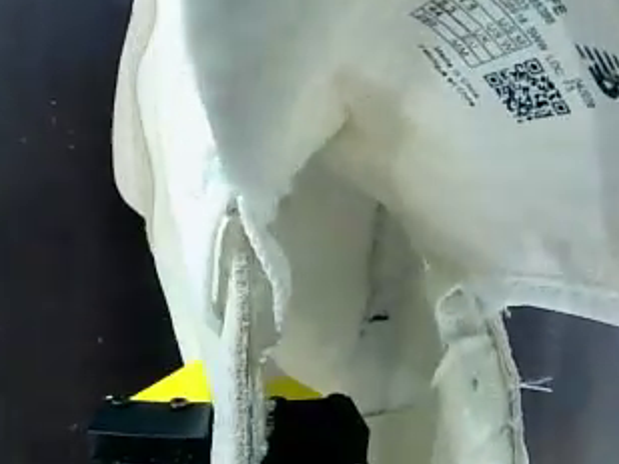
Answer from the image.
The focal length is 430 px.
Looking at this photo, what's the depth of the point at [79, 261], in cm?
14.3 centimeters
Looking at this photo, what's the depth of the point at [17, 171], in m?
0.135 meters
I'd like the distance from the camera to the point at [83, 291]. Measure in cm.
14.3 centimeters
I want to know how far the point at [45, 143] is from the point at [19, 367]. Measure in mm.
92 millimeters
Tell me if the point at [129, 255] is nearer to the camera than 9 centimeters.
Nope
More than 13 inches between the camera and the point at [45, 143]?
Nope
